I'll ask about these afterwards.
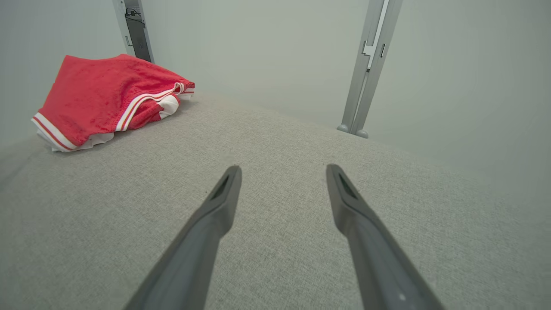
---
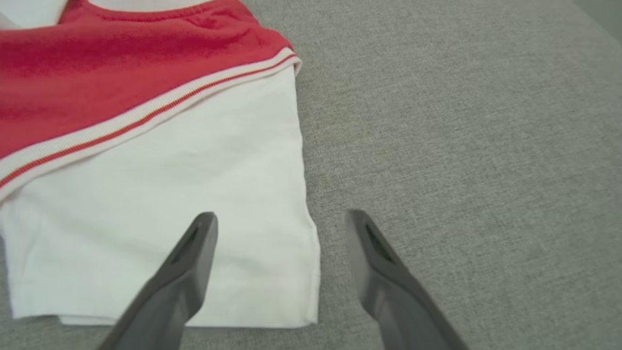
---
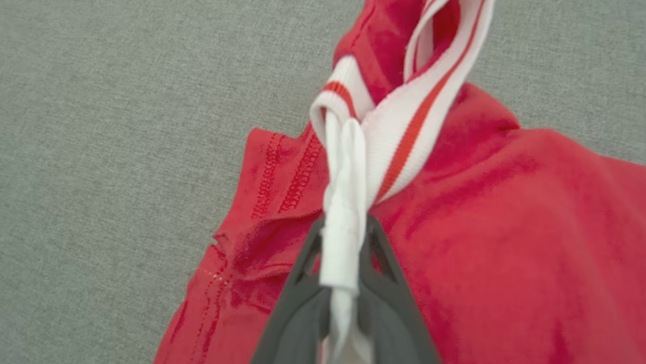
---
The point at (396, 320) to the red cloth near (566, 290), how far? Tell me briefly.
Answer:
Just about 4.1 in.
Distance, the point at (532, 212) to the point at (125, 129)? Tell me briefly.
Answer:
~8.5 in
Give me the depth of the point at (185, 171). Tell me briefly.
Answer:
Around 8.0 in.
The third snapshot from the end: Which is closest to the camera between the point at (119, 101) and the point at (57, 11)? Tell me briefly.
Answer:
Closer: the point at (119, 101)
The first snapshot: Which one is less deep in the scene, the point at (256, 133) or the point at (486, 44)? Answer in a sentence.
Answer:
I'd say the point at (256, 133).
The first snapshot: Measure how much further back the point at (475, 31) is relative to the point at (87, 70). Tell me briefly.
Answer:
Something like 4.8 in.
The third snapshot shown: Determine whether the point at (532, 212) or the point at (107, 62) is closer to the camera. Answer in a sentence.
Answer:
It looks like the point at (532, 212) is nearer.
